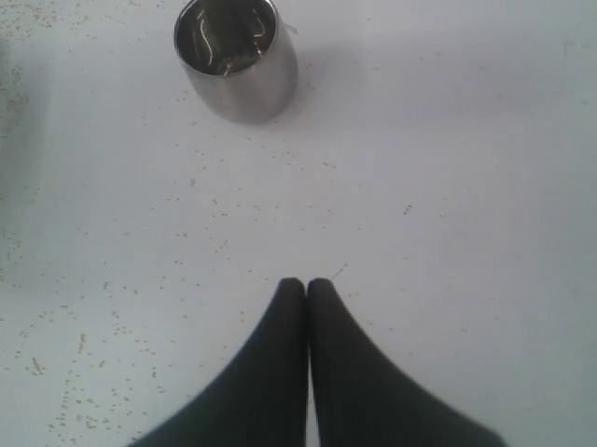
The steel cup at (238,58) appears at a camera distance of 0.33 m.
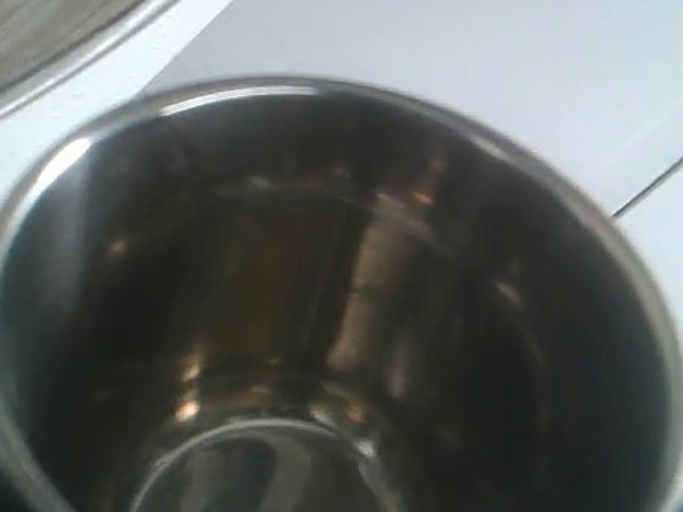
The spot at pixel (635,157) appears at a camera distance of 0.73 m.
